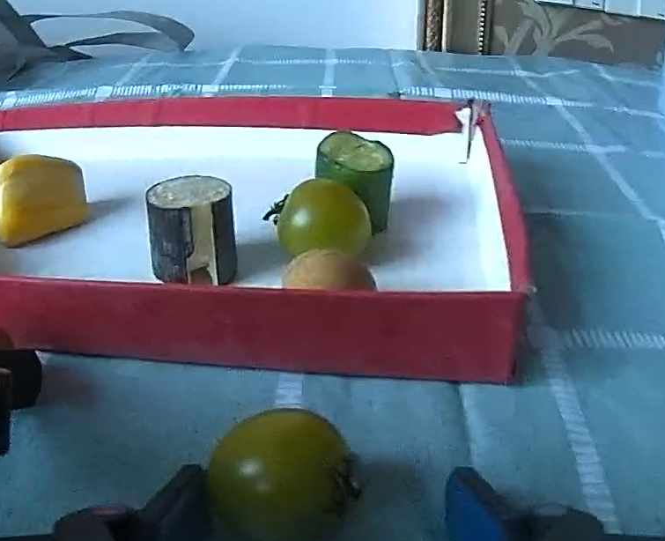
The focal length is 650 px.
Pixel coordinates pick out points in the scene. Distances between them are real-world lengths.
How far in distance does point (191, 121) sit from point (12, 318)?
0.187 meters

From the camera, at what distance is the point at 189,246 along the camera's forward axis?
240 mm

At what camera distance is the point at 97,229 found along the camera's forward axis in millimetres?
291

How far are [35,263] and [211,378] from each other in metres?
0.115

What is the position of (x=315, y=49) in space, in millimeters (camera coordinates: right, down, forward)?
(-16, -220, 630)

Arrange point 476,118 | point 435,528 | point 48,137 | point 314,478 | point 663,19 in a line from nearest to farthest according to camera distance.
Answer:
point 314,478 → point 435,528 → point 476,118 → point 48,137 → point 663,19

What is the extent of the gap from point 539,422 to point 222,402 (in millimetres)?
97

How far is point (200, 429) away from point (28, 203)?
150 mm

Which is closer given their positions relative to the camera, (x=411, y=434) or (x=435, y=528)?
(x=435, y=528)

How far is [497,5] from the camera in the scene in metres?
0.689

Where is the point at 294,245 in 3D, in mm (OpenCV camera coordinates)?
(-14, -10, 251)

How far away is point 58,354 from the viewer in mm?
214

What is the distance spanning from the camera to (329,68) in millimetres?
561

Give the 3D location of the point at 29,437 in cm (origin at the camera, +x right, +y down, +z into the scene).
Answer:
(-9.2, 4.9, 18.0)

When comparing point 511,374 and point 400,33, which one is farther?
point 400,33

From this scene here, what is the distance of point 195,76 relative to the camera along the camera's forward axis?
54.5 centimetres

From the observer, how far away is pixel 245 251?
0.899ft

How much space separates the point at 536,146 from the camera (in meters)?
0.403

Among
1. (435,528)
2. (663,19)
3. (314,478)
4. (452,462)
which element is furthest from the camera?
(663,19)

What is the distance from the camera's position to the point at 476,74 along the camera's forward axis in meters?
0.565

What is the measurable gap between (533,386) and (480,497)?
100 mm

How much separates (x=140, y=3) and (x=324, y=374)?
26.98 inches

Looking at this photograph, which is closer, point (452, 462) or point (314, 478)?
point (314, 478)
